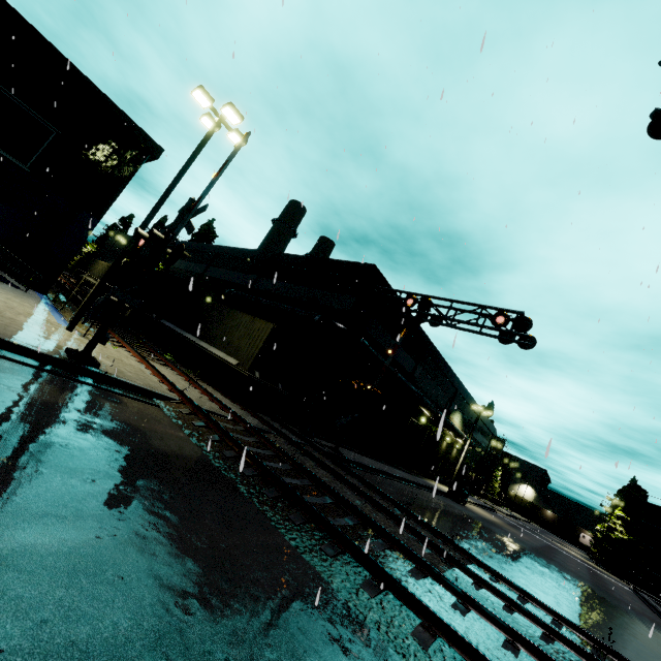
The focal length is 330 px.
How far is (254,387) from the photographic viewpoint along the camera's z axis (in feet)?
58.2

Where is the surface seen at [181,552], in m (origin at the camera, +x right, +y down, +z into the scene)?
(-1.70, 2.52, 3.76)

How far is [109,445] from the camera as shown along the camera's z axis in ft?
17.6

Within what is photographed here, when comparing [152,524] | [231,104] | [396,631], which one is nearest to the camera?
[152,524]

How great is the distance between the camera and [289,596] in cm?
401

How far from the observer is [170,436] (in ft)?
23.9

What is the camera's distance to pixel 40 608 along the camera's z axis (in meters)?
2.37

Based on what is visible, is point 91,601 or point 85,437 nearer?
point 91,601

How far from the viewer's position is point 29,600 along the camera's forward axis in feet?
7.83

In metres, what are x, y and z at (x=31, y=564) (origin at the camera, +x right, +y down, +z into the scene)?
(-2.41, 1.89, 2.66)

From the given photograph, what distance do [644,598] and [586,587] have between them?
22.8 meters

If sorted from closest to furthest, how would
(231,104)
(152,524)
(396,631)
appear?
(152,524) → (396,631) → (231,104)

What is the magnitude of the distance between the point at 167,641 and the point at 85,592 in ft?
2.56

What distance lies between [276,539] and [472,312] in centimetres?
1303

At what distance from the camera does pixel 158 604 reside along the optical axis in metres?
2.92

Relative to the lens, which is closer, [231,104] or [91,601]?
[91,601]

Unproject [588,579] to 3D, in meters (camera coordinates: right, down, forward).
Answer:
(18.72, 18.12, 24.02)

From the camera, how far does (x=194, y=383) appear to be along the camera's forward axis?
13742 mm

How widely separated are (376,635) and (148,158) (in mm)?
24894

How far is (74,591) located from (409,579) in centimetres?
540

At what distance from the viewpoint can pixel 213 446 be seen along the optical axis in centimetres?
770

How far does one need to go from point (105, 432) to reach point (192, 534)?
280 cm

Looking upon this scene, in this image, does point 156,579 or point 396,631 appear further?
point 396,631
